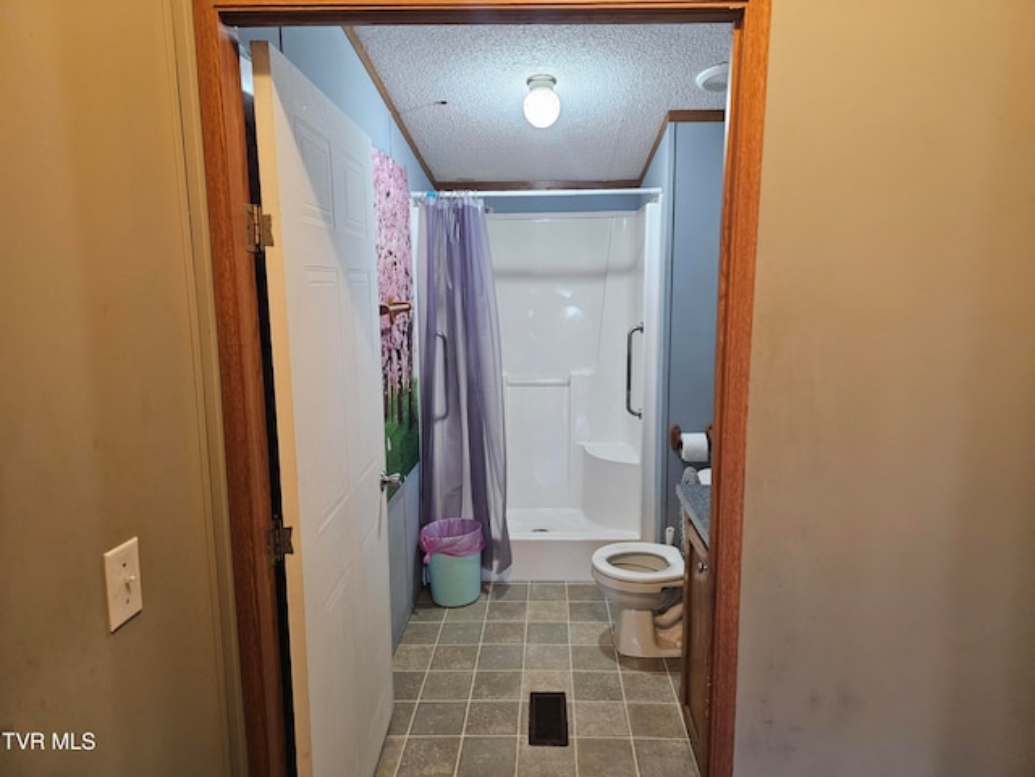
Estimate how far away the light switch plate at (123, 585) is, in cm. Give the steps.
Endpoints: (136, 536), (111, 633)
Physical size ≈ 14.9 cm
Apparent size = sqrt((136 - 111)^2 + (633 - 536)^2) = 100 px
Focal length ≈ 600 px
Depth = focal length * physical size / apparent size = 600 * 14.9 / 100 = 89.4 cm
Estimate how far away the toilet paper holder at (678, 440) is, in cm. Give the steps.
Endpoints: (669, 440), (712, 440)
Physical size ≈ 21.6 cm
Apparent size = 712 - 669 = 43 px
Depth = focal length * physical size / apparent size = 600 * 21.6 / 43 = 301.4 cm
